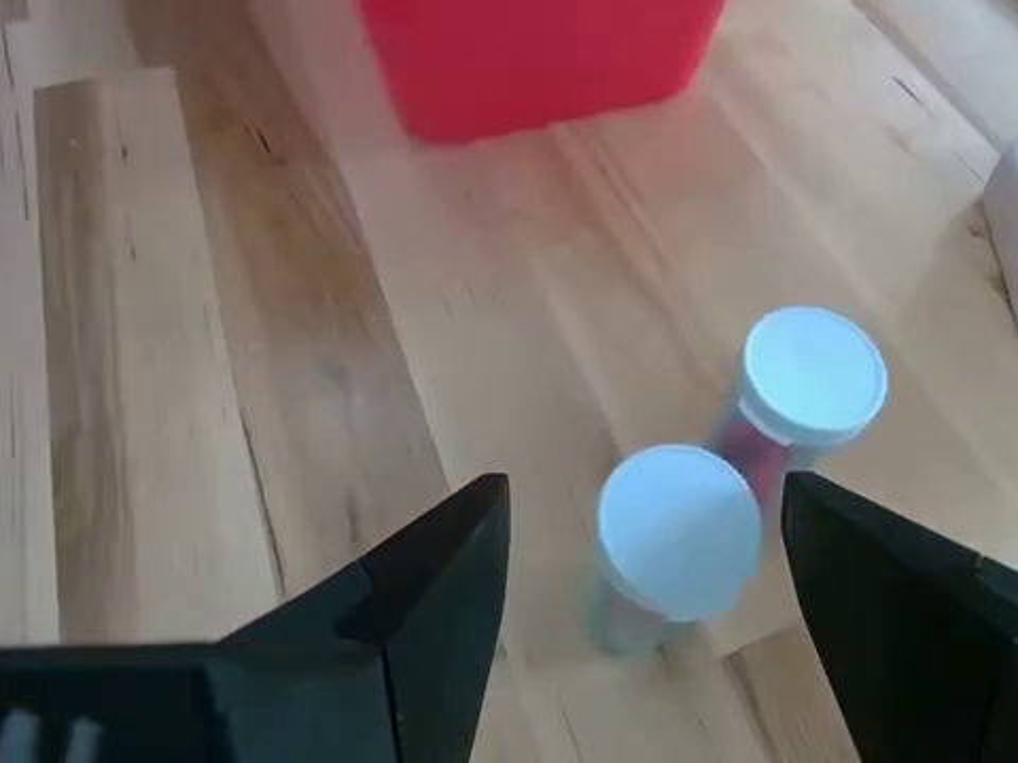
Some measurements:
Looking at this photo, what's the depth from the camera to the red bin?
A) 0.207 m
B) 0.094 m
A
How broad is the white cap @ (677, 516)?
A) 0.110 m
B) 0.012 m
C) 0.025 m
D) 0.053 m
C
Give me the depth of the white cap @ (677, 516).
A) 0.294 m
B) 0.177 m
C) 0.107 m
C
